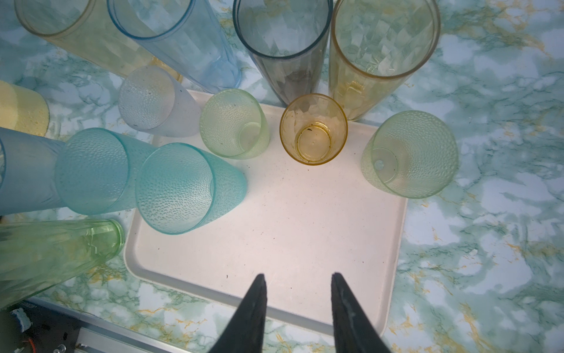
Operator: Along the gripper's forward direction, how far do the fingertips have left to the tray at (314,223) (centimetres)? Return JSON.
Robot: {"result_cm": 15.8}
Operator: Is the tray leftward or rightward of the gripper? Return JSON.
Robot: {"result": "right"}
